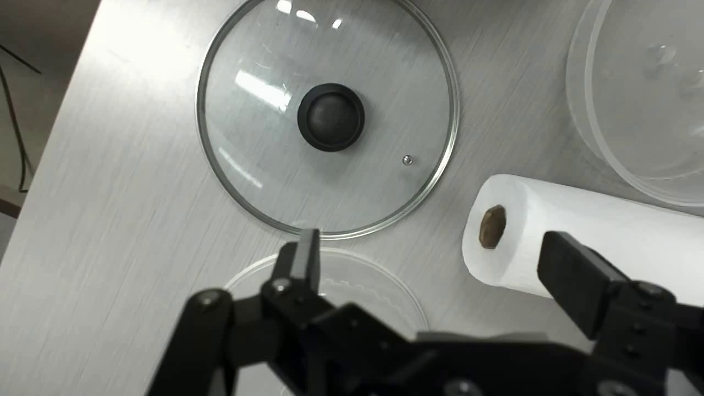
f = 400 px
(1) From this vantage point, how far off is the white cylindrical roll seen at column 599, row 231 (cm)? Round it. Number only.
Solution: 33
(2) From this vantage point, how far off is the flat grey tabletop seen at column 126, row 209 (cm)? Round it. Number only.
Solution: 39
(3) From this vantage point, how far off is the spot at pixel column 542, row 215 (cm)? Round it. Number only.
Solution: 33
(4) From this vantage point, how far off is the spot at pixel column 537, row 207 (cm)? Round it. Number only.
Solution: 33
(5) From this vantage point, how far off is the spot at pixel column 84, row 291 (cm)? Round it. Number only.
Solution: 41
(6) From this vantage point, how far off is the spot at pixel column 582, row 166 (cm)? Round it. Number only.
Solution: 43
